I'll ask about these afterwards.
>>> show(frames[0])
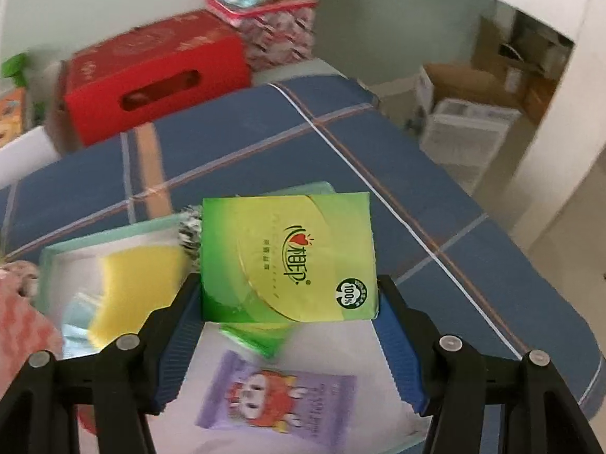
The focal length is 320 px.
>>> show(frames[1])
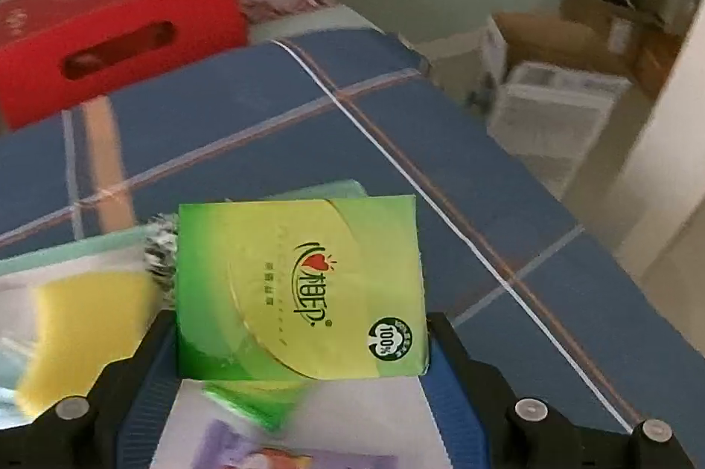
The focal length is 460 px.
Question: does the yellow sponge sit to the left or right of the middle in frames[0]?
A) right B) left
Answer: B

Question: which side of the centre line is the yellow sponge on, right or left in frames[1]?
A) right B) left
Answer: B

